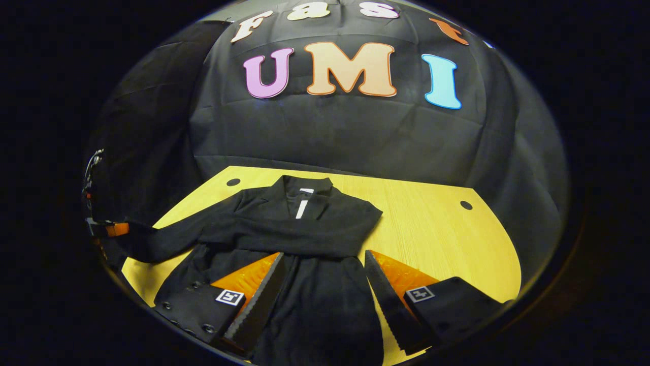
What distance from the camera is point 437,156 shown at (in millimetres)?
534

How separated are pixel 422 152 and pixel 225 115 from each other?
3.125 feet

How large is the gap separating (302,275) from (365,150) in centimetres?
56.6

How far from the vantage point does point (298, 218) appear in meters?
0.364

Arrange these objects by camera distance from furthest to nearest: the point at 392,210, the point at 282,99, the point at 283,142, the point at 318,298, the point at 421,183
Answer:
the point at 283,142 > the point at 282,99 > the point at 421,183 > the point at 392,210 > the point at 318,298

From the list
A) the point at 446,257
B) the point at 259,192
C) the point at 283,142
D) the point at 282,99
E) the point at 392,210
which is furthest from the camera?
the point at 283,142

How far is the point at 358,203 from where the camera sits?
40.8 cm

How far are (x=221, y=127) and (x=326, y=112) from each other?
59.0 centimetres

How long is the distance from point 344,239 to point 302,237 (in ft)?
0.250

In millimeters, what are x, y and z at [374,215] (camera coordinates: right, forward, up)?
(120, 366, -41)

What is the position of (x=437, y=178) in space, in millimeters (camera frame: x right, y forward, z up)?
(485, 578, 100)

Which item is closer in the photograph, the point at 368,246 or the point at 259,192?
the point at 368,246

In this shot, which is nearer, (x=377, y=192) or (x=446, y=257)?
(x=446, y=257)

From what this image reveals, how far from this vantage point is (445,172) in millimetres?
552

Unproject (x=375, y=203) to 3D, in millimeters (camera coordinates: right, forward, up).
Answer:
(142, 431, -13)

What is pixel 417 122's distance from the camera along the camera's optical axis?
494mm

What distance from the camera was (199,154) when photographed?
2.859 feet

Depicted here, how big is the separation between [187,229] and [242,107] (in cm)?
67.5

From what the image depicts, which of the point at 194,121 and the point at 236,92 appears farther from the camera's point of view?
the point at 194,121

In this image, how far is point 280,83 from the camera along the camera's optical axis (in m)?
0.542

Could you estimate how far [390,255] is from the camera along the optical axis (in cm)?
27.8

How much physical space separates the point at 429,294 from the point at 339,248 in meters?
0.215

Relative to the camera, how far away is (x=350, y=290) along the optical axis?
0.717 feet
